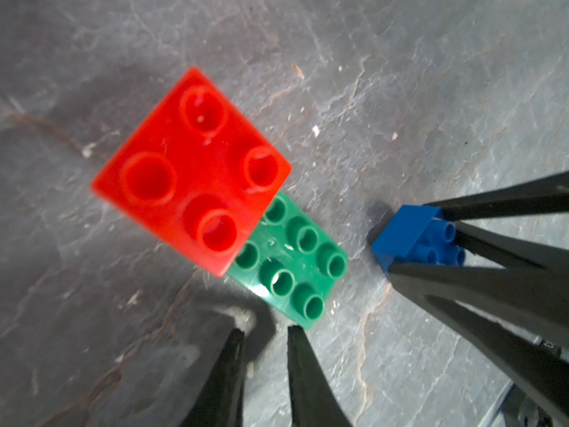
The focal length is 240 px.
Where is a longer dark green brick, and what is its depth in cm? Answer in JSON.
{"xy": [293, 258], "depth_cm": 8.2}
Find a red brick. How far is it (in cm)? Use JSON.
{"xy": [190, 165], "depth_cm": 5.2}
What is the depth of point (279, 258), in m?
0.080
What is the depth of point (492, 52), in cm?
17.2
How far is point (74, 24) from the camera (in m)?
0.072
